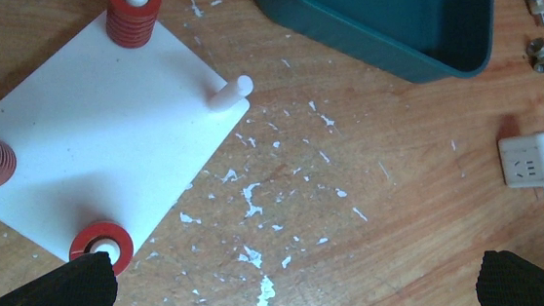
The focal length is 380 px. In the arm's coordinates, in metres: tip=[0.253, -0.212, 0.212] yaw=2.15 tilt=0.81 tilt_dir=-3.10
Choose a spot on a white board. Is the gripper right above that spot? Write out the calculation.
White board: pixel (100, 141)
Spot straight below the gripper: (164, 240)
Gap right in the picture ≈ -0.047 m
Gap up in the picture ≈ 0.064 m
Picture right, in the arm's axes = (cos(yaw), sin(yaw)) = (cos(2.15), sin(2.15)) = (-0.547, 0.837)
Picture up, in the arm's axes = (-sin(yaw), cos(yaw)) = (-0.837, -0.547)
Move = gap right × picture right + gap up × picture up = -0.047 × (-0.547, 0.837) + 0.064 × (-0.837, -0.547) = (-0.028, -0.074) m
Target = tip + move = (0.253, -0.212) + (-0.028, -0.074) = (0.225, -0.286) m
Length of the move = √((-0.028)² + (-0.074)²) = 0.079 m
Lined up (within 0.02 m)? 0.079 ≥ 0.02, so no
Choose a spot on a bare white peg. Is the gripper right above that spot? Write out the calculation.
Bare white peg: pixel (229, 95)
Spot straight below the gripper: (164, 240)
Gap right in the picture ≈ 0.025 m
Gap up in the picture ≈ 0.091 m
Picture right, in the arm's axes = (cos(yaw), sin(yaw)) = (cos(2.15), sin(2.15)) = (-0.547, 0.837)
Picture up, in the arm's axes = (-sin(yaw), cos(yaw)) = (-0.837, -0.547)
Move = gap right × picture right + gap up × picture up = 0.025 × (-0.547, 0.837) + 0.091 × (-0.837, -0.547) = (-0.090, -0.029) m
Target = tip + move = (0.253, -0.212) + (-0.090, -0.029) = (0.163, -0.241) m
Length of the move = √((-0.090)² + (-0.029)²) = 0.095 m
Lined up (within 0.02 m)? 0.095 ≥ 0.02, so no
